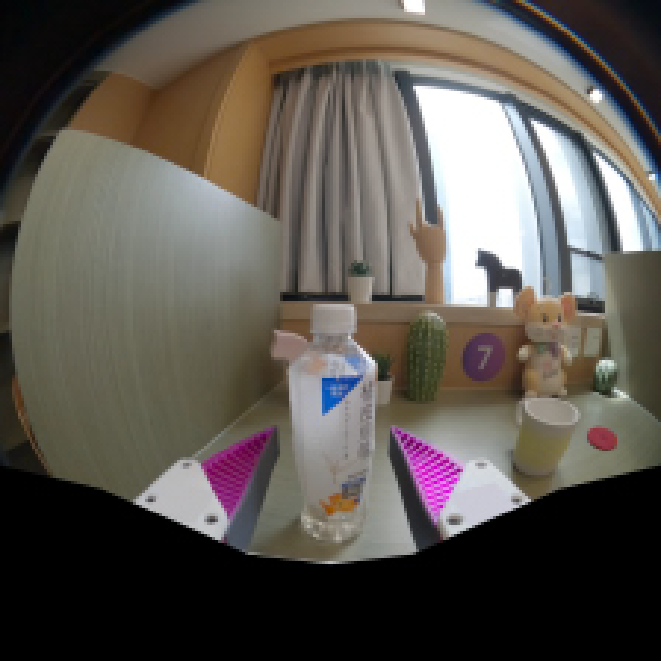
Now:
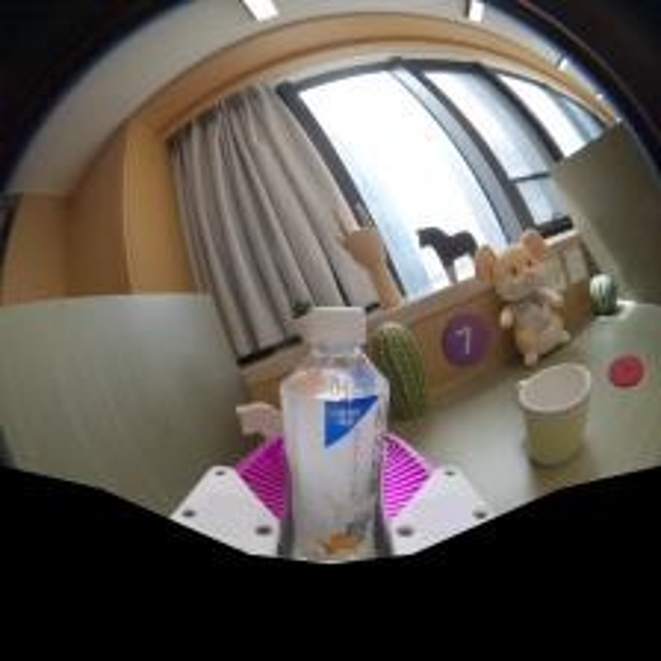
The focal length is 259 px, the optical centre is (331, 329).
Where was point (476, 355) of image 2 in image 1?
[487, 374]
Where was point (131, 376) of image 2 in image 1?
[198, 260]
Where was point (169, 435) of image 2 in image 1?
[208, 330]
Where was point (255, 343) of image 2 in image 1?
[295, 285]
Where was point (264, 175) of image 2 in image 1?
[360, 143]
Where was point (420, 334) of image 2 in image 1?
[451, 335]
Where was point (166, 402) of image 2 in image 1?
[217, 299]
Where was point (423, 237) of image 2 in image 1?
[481, 258]
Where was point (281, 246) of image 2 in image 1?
[354, 210]
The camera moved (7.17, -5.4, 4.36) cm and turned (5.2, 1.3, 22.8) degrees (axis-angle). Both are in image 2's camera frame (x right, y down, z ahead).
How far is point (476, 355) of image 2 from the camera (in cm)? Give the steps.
Same point in image 1: (487, 374)
Lens distortion: too large to triangulate
Depth: about 50.0 cm
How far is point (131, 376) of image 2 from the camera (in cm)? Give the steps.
Same point in image 1: (198, 260)
Lens distortion: too large to triangulate
Depth: about 28.0 cm
